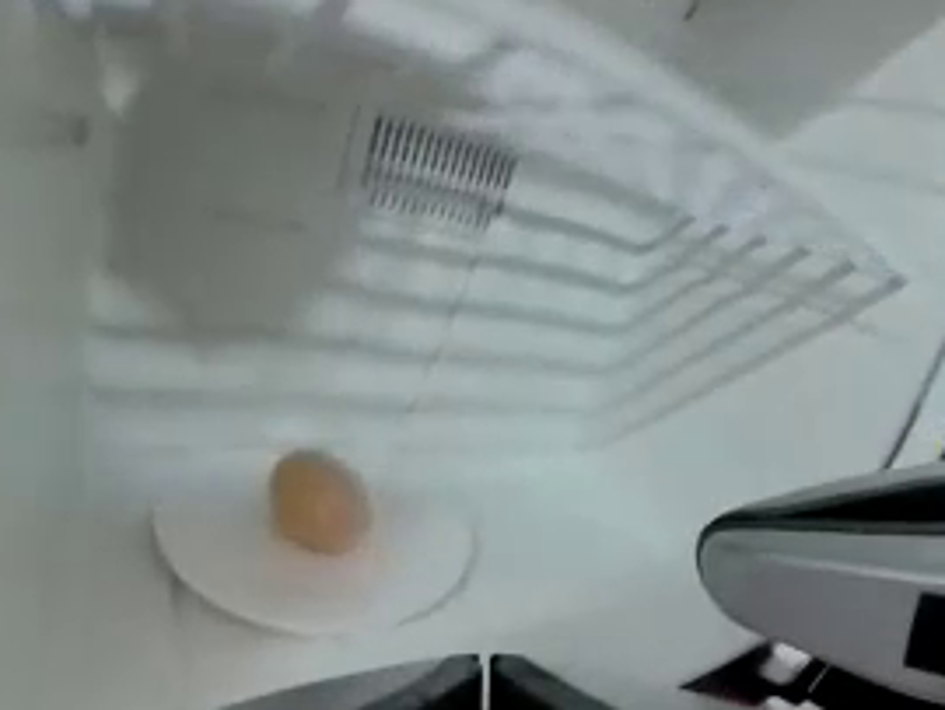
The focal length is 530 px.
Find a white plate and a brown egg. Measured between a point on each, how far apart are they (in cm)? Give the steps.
White plate: pixel (246, 571), depth ≈ 21.5 cm
Brown egg: pixel (316, 501), depth ≈ 22.8 cm
Difference across the image ≈ 4.2 cm
Depth difference = 22.8 - 21.5 = 1.3 cm
Distance = sqrt(difference across the image^2 + depth difference^2) = sqrt(4.2^2 + 1.3^2) = 4.4 cm
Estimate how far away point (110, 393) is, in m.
0.235
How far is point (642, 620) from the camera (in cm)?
26.1
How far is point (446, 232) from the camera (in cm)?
28.9
